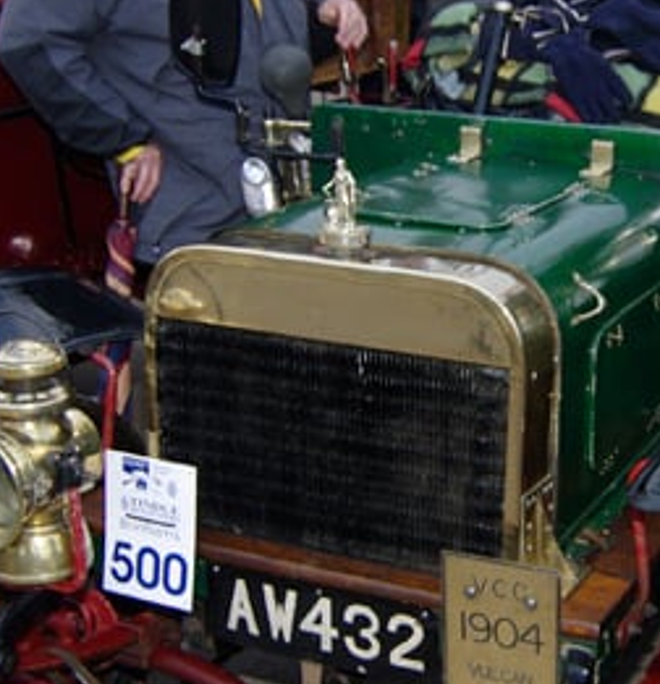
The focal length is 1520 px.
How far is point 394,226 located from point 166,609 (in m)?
0.75

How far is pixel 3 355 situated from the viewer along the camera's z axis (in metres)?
2.47

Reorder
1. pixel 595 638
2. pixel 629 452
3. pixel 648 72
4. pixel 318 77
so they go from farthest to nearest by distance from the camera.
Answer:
pixel 318 77 > pixel 648 72 > pixel 629 452 > pixel 595 638

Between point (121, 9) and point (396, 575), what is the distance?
5.69 ft

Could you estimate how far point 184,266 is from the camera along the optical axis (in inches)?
98.4

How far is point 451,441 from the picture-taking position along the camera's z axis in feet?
7.76

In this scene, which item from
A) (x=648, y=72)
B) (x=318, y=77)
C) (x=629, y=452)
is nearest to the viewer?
(x=629, y=452)

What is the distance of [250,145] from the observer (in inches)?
126

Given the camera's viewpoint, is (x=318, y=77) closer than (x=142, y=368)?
No

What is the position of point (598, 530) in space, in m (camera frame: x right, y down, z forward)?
(0.47, 0.33, 2.62)

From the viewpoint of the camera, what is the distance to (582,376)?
2506 millimetres

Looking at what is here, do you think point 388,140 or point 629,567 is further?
point 388,140

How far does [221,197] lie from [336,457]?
54.0 inches

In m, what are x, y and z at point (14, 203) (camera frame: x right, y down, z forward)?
(-0.88, -0.39, 4.39)

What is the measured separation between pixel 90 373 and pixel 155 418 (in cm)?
57

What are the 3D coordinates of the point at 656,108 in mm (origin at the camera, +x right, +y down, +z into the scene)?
(748, -537, 3458)

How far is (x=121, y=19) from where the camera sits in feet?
11.9

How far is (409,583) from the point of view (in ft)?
7.97

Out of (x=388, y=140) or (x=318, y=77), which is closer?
(x=388, y=140)

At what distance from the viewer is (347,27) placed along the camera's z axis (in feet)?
13.0

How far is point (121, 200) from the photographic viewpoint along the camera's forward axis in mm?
3745

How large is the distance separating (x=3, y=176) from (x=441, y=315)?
2331 mm

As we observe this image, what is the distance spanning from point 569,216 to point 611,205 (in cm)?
13
